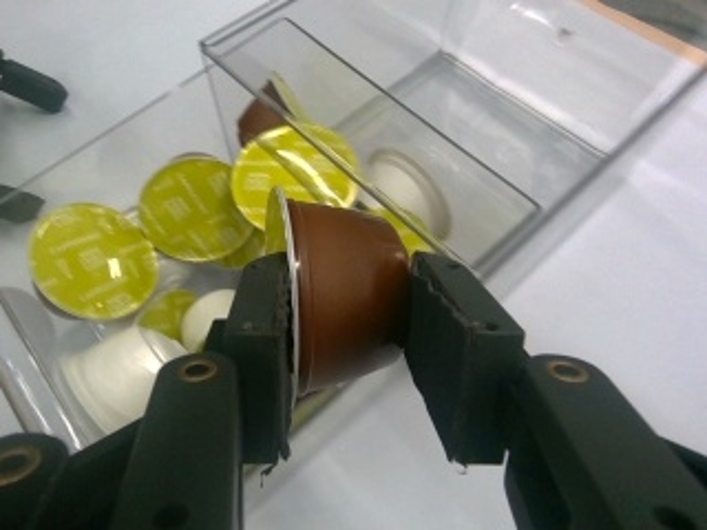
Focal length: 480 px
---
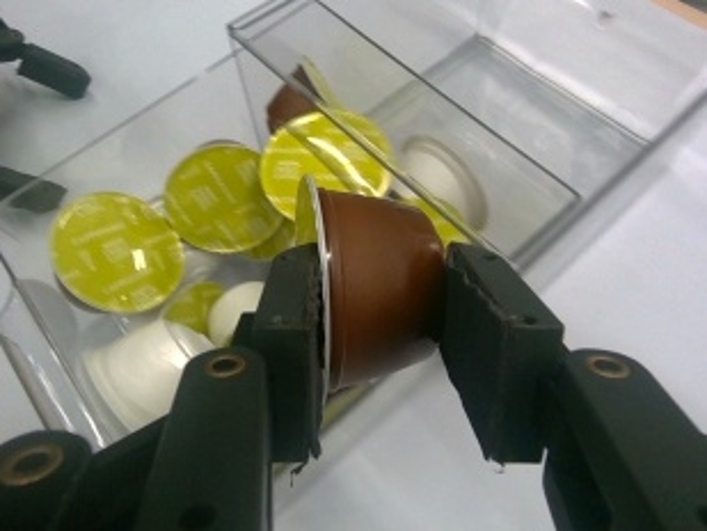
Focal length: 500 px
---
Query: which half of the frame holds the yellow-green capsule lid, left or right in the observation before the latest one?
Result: Left.
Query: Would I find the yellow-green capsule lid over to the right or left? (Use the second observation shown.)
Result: Left.
